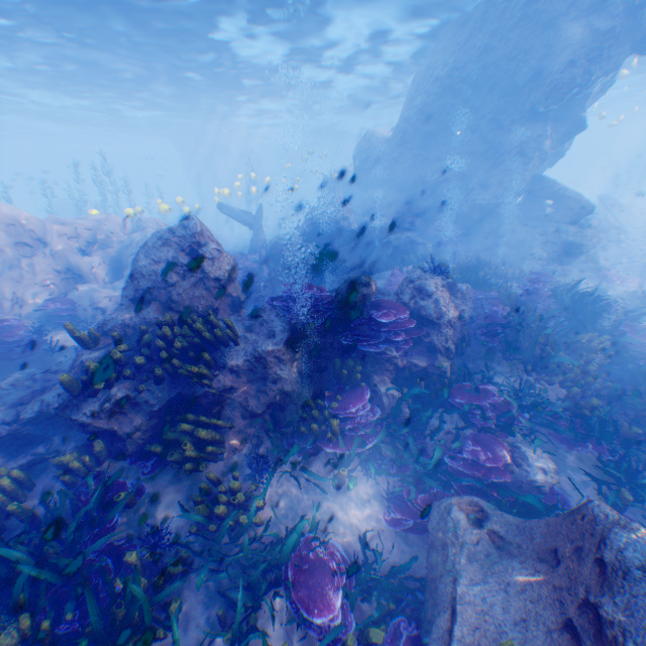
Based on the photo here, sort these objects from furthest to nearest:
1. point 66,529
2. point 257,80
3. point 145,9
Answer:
point 257,80, point 145,9, point 66,529

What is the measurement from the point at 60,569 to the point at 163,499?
1471 mm

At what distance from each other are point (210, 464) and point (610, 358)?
30.7 ft

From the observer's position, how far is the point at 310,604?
4.17m

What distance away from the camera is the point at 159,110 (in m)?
33.7

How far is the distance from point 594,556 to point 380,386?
4.17 metres

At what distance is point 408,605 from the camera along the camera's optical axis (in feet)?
15.4

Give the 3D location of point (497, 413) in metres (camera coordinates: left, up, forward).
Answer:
(-3.71, -1.92, 6.88)

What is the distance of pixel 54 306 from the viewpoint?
10336mm

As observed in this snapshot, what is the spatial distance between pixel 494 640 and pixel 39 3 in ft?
79.9

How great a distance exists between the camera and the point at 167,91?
2698 cm

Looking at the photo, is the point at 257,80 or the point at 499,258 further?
the point at 257,80

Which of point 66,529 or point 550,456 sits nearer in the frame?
point 66,529

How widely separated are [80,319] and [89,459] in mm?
6631

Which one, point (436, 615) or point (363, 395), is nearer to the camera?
point (436, 615)

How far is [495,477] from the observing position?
5805 mm

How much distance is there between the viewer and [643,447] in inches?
246

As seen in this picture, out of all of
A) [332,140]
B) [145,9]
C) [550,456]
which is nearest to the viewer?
[550,456]

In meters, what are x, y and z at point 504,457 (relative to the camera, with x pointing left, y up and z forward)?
(-3.32, -2.47, 5.91)

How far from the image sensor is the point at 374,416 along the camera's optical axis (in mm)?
6676

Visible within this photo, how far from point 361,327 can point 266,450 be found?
315 centimetres

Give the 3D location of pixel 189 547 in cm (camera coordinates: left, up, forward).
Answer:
(199, -334, 480)

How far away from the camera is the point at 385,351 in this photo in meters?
7.04
